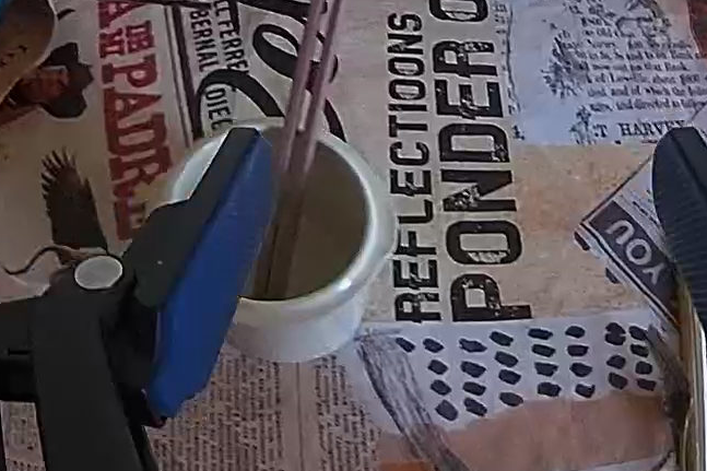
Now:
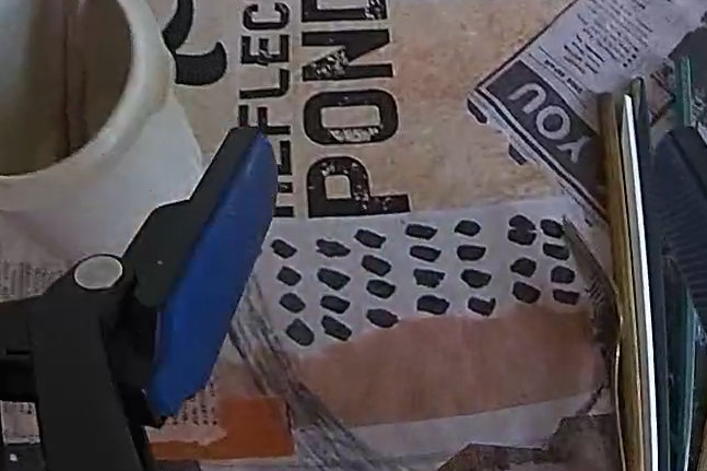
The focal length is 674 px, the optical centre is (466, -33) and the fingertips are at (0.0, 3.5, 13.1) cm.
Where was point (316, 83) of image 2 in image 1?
[455, 213]
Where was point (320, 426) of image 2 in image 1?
out of view
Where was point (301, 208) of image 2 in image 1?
[446, 313]
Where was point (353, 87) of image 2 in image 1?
[485, 218]
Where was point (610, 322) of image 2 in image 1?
[679, 404]
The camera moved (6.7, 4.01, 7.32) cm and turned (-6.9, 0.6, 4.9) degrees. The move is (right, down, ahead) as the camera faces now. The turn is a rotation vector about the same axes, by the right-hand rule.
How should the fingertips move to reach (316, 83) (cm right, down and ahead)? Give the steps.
In image 1: (455, 213)
Lens distortion: small
Corrected for the turn = (455, 213) rotated by (6.9, -0.6, -4.9) degrees = (465, 125)
Shift in x = 465 - 316 = 149 px
Pixels from centre = 465 - 466 = -1 px
Depth = (focal length * move right - pixels from centre * move ahead) / shift = (674 * 6.7 - (-1) * 7.32) / 149 = (4515.8 - (-7.32)) / 149 = 4523.12 / 149 = 30.4 cm
Right of the camera ≈ -6.9 cm
Down from the camera ≈ 5.4 cm
Offset = (right, down, depth) - fingertips = (-6.9, 5.4, 30.4) - (0.0, 3.5, 13.1) = (-6.9, 1.9, 17.3) cm
Would closing now pinch that exact spot? no
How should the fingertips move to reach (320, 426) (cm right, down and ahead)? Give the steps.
In image 1: out of view, so can't triangulate
Depth ≈ 19.8 cm
Right of the camera ≈ -5.3 cm
Down from the camera ≈ 16.6 cm
Offset = (right, down, depth) - fingertips = (-5.3, 16.6, 19.8) - (0.0, 3.5, 13.1) = (-5.3, 13.1, 6.7) cm
Would closing now pinch that exact spot? no
